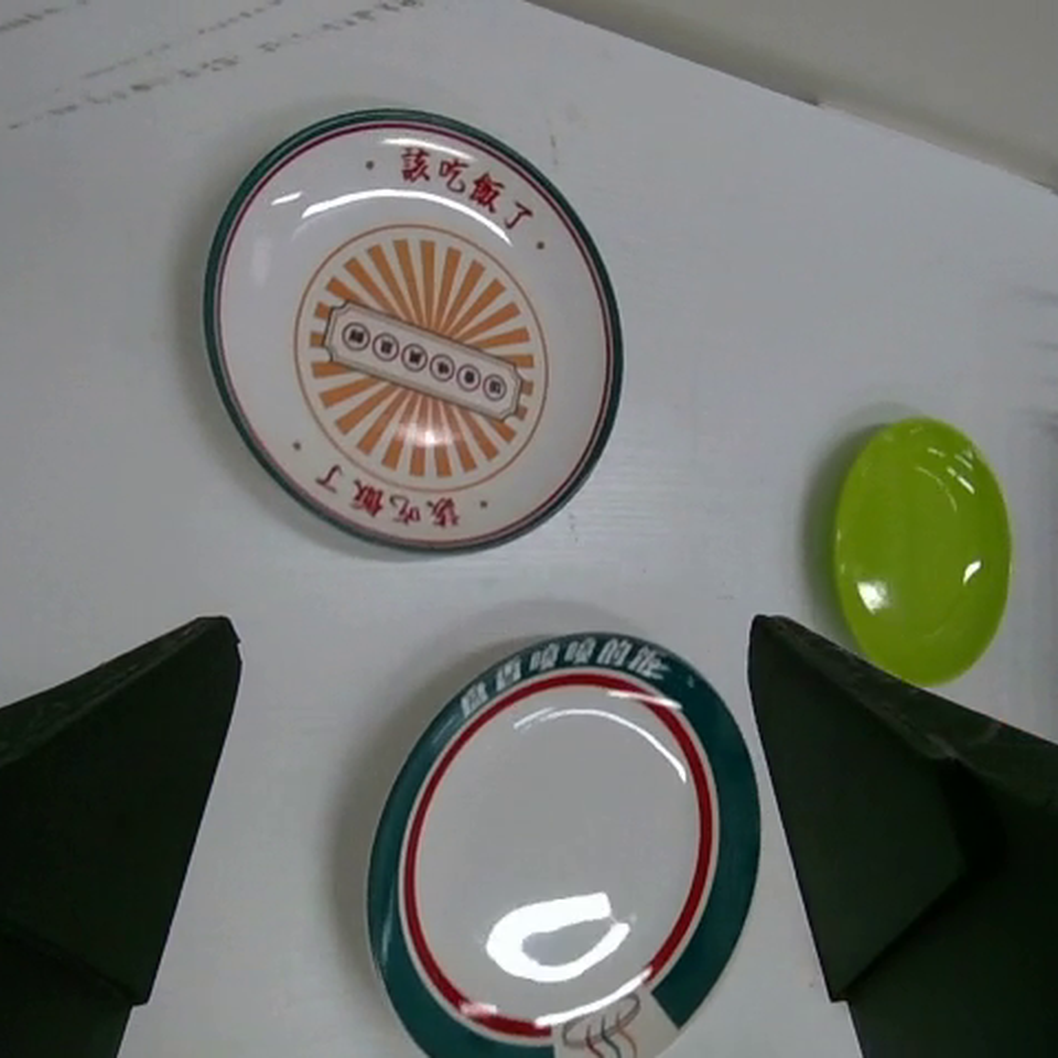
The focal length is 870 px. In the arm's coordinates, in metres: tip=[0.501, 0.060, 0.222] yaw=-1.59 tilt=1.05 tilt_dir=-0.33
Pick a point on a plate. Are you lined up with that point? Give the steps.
Plate: at (413, 331)
Going straight down, the gripper lands at: (259, 624)
Offset right in the picture ≈ 0.059 m
Offset up in the picture ≈ 0.120 m
Picture right, in the arm's axes = (cos(yaw), sin(yaw)) = (cos(-1.59), sin(-1.59)) = (-0.019, -1.000)
Picture up, in the arm's axes = (-sin(yaw), cos(yaw)) = (1.000, -0.019)
Move = offset right × picture right + offset up × picture up = 0.059 × (-0.019, -1.000) + 0.120 × (1.000, -0.019) = (0.119, -0.061) m
Target = tip + move = (0.501, 0.060) + (0.119, -0.061) = (0.620, -0.001) m
Length of the move = √(0.119² + (-0.061)²) = 0.134 m
Lined up (within 0.02 m)? 0.134 ≥ 0.02, so no
